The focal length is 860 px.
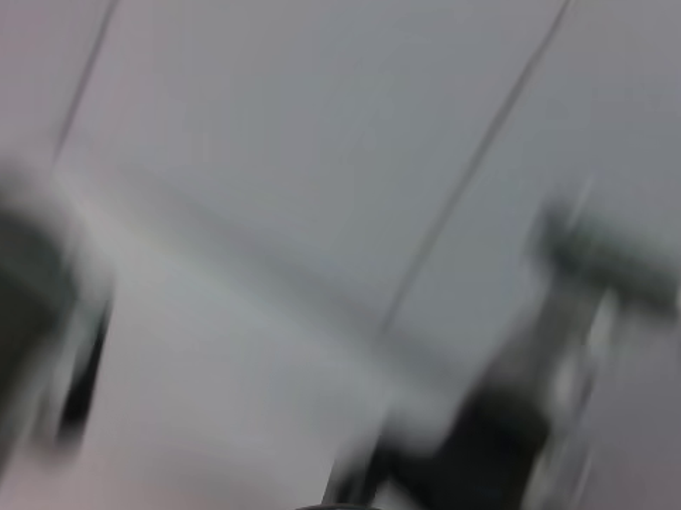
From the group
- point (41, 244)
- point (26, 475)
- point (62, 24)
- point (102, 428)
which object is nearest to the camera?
point (41, 244)

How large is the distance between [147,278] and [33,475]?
0.268 m

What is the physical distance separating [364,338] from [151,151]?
29.7 cm

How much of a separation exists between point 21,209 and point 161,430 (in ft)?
0.953

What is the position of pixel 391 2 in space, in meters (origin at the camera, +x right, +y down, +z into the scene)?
(0.048, -0.240, 0.810)

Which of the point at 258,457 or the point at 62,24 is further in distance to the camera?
the point at 62,24

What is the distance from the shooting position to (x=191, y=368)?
26.04 inches

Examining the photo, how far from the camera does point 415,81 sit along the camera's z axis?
83.0 centimetres

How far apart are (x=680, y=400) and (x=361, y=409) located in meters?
0.324

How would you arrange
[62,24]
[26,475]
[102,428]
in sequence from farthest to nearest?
[62,24], [102,428], [26,475]

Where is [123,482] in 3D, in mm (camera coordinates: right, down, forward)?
(-133, 139, 526)

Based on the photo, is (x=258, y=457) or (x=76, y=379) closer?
(x=76, y=379)

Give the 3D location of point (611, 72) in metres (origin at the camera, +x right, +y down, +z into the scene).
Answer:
(0.248, -0.168, 0.799)

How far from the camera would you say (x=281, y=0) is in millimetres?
826

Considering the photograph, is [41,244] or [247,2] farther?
[247,2]

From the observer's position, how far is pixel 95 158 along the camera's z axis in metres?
0.887

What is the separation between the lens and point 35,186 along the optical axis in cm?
77.6

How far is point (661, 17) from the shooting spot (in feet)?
2.552

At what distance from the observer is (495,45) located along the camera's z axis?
31.80 inches

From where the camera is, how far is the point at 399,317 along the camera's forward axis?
90.6 centimetres

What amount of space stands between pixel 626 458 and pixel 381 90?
1.435 feet

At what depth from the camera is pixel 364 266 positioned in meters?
0.896

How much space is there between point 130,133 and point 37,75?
4.61 inches
